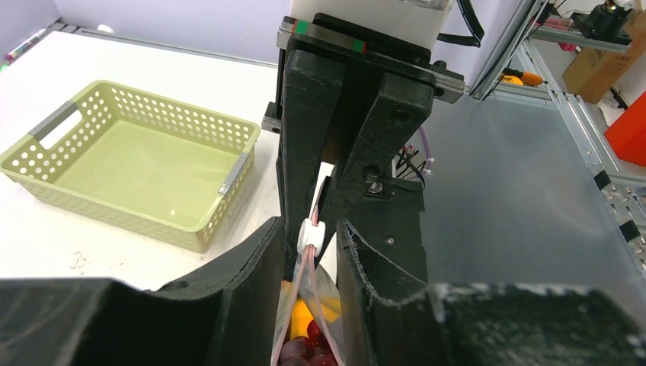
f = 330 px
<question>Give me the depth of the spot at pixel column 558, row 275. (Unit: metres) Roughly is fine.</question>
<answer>It's roughly 0.52 m from the lens.</answer>
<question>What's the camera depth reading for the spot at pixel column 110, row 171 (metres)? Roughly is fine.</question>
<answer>It's 0.53 m away.</answer>
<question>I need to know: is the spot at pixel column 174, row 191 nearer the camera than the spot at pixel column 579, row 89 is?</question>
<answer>yes</answer>
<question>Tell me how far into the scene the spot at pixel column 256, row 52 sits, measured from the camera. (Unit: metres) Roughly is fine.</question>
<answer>0.81 m or so.</answer>
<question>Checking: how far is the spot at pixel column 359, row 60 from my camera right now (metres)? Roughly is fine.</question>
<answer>Estimated at 0.12 m.</answer>
